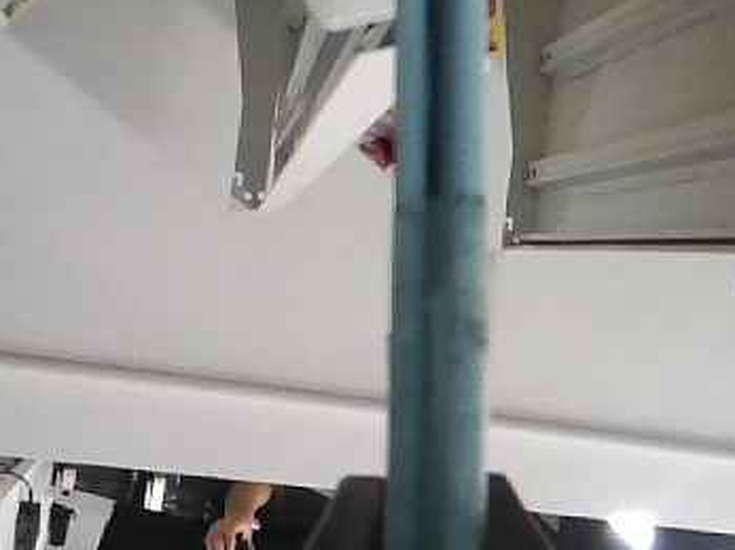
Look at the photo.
How far away does the spot at 62,136 sit from the point where this was shot? Answer: Looks like 1.25 m.
Taking the spot at 615,136 as the reference, how far behind it is the spot at 168,223 in depth? Answer: My estimate is 0.37 m.
Let me check the distance from the spot at 168,223 to the spot at 28,218. Answer: 0.16 m
Which is nearer to the camera, would you say: the spot at 437,453 or the spot at 51,208? Answer: That would be the spot at 437,453.
Where along the depth axis is the spot at 185,223, counting from the camera? Answer: Somewhere near 1.27 m.
